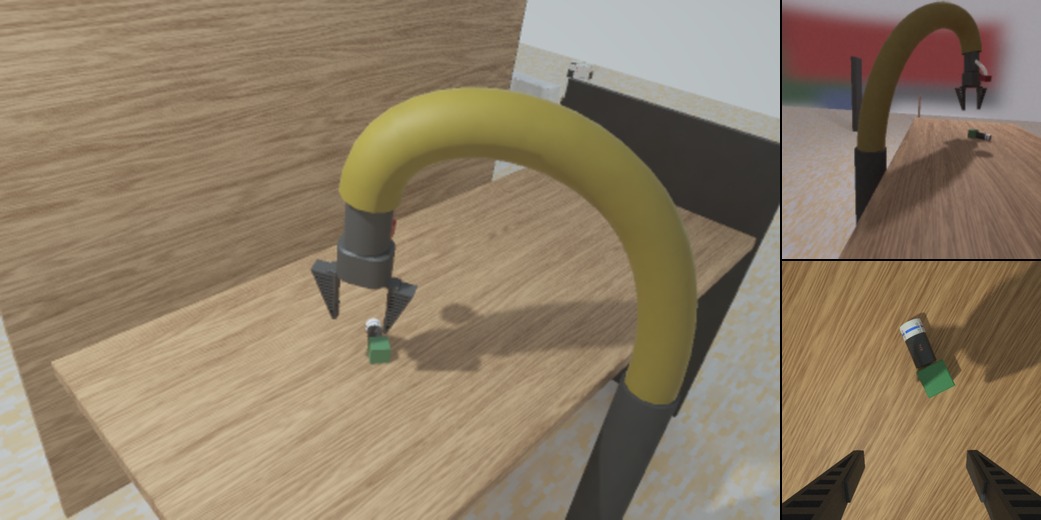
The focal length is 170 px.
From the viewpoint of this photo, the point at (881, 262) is 20.5 centimetres away.
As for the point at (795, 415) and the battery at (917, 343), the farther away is the point at (795, 415).
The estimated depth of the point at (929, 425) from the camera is 22.4 centimetres.
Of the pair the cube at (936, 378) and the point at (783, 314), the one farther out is the point at (783, 314).
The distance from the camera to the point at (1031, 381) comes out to 21.1 centimetres.
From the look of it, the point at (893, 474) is 23.4 centimetres from the camera.
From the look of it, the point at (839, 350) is 22.0 centimetres from the camera.
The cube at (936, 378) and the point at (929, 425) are 7.0 centimetres apart.
